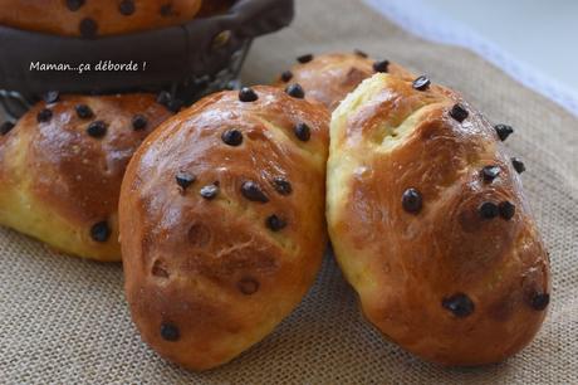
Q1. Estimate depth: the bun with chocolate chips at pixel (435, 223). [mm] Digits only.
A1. 423

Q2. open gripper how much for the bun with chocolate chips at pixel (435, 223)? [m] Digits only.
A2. 0.067

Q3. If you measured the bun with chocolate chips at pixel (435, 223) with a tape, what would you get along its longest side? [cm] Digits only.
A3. 10.5

